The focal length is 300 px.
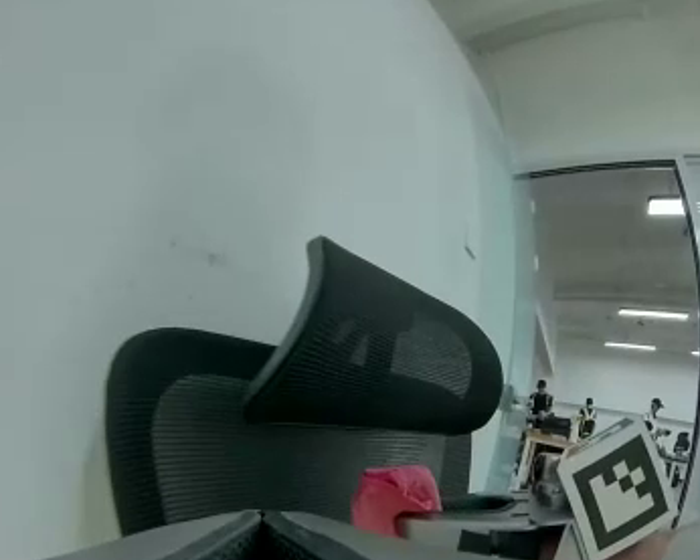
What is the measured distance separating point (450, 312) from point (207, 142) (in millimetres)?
356

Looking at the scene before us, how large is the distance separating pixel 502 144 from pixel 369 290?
1.824 meters

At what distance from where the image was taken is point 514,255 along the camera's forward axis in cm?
138.9

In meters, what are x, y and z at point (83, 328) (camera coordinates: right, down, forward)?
(-0.214, 0.029, 0.187)

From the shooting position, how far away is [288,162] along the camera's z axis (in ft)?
1.359

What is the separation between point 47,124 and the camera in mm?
186

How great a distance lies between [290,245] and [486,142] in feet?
4.378

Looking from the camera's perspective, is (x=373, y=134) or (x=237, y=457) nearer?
(x=237, y=457)

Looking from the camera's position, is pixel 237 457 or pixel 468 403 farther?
pixel 468 403

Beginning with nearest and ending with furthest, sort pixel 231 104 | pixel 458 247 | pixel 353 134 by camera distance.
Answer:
1. pixel 231 104
2. pixel 353 134
3. pixel 458 247

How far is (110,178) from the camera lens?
0.228 m

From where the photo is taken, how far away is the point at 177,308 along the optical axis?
0.259m

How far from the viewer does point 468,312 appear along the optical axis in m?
0.902

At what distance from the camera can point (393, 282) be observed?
14.06 inches

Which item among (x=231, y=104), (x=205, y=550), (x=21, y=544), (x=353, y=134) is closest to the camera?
(x=205, y=550)

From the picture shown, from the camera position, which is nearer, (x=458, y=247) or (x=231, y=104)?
(x=231, y=104)

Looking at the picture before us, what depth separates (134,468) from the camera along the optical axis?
0.143 m

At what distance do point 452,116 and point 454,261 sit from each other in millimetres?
572

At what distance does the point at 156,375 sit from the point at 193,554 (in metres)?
0.172

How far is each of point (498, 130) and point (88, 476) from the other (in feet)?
7.092

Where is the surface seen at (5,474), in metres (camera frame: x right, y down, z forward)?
(-0.255, 0.134, 0.102)

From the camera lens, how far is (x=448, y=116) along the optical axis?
103.5 cm

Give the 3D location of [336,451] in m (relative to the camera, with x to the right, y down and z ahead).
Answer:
(-0.006, 0.173, 0.281)
